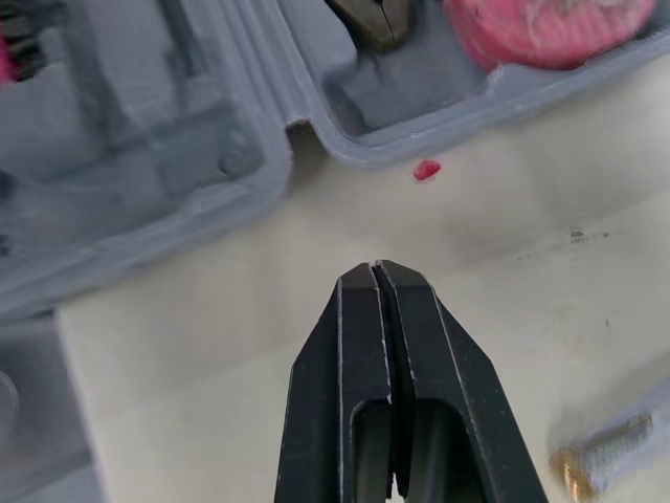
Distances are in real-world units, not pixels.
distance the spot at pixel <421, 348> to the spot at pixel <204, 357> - 0.075 metres.
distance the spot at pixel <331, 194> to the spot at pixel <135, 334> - 0.070 metres.
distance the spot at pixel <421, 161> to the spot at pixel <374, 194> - 0.018 metres.
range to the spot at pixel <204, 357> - 0.117 metres.
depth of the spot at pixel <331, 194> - 0.124 metres.
